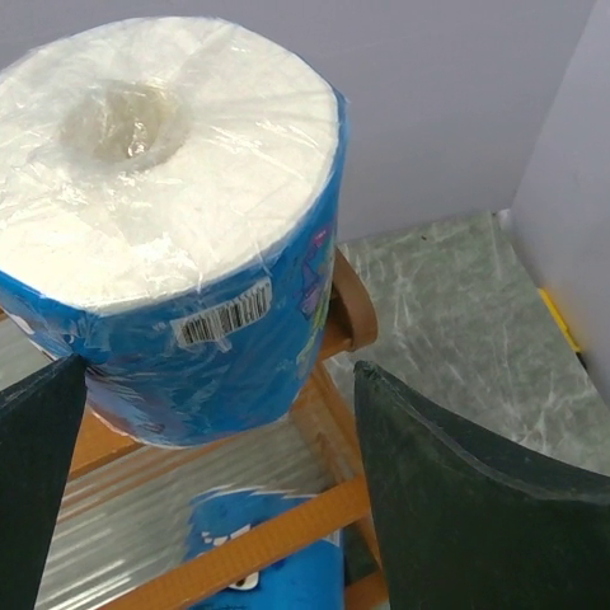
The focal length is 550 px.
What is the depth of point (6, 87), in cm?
16.0
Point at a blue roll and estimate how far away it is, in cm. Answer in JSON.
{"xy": [300, 583], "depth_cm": 32.5}
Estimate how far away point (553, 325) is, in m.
0.522
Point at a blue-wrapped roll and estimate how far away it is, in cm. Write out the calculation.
Pixel: (135, 165)
Edge pixels: (33, 340), (323, 81)
Size in pixels = √((323 - 33)² + (340 - 81)²) = 389 px
Real size ≈ 10.0 cm
Distance from the camera = focal length · real size / size in pixels = 550 · 10.0 / 389 = 14.1 cm
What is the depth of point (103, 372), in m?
0.139
